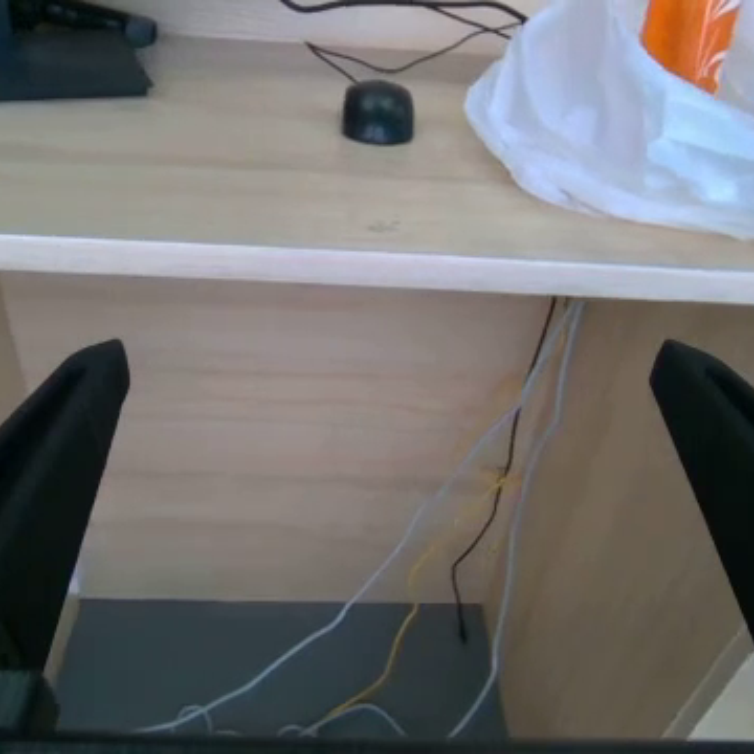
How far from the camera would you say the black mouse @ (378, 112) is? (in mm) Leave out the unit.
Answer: 469
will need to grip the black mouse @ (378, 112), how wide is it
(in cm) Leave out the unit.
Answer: 5.0
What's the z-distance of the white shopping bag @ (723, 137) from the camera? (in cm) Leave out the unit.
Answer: 30.2
